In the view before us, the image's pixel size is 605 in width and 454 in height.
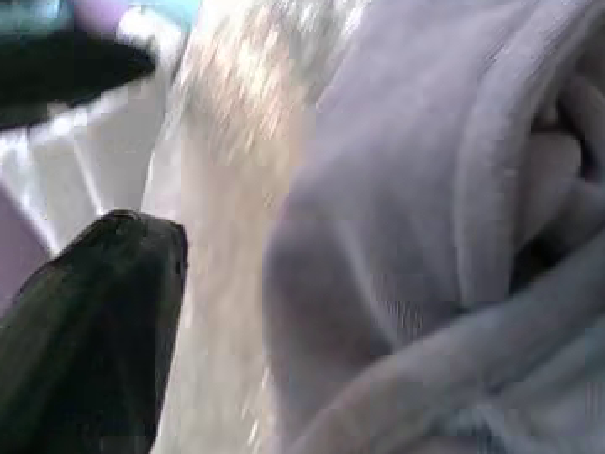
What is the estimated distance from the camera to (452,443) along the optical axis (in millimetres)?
95

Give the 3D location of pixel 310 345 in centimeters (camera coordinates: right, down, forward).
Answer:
(0.2, 2.0, 11.9)

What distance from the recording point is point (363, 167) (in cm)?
10.5

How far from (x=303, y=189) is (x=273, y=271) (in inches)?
0.61

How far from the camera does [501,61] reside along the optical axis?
0.086m

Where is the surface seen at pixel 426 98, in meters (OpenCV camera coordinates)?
(0.018, -0.019, 0.096)

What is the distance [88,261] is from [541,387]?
0.201 feet

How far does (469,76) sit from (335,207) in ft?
0.108

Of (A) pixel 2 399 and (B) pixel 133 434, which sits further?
(B) pixel 133 434

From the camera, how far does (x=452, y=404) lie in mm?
95

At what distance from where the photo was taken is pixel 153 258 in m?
0.091

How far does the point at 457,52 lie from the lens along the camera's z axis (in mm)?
96

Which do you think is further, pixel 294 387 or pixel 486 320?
pixel 294 387

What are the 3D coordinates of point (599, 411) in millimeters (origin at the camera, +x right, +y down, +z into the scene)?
(40, 25, 90)

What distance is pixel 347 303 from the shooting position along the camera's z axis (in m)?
0.114

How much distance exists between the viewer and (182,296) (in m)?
0.109

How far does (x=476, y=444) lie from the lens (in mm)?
94

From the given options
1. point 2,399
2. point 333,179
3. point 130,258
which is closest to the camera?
point 2,399

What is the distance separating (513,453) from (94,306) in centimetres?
5.8

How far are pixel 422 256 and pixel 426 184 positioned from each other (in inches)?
0.53

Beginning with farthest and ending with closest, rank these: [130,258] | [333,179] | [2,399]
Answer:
[333,179], [130,258], [2,399]
